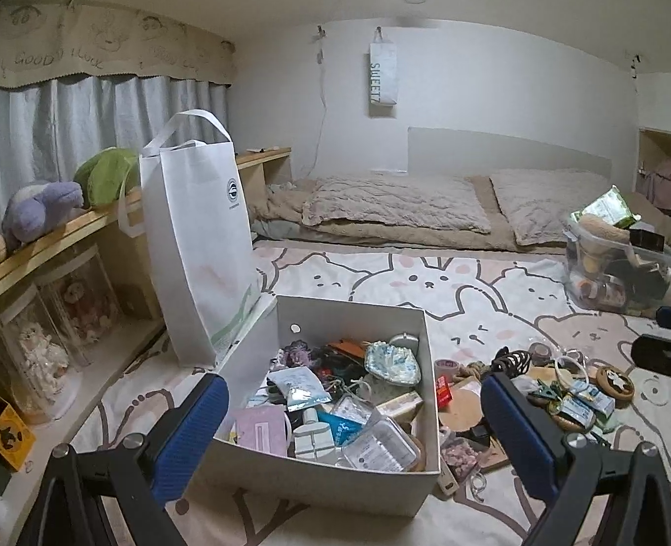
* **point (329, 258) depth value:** 36.2 in
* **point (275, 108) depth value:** 51.6 in
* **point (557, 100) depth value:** 39.4 in
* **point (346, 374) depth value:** 18.8 in
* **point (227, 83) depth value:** 47.9 in
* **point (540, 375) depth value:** 15.7 in
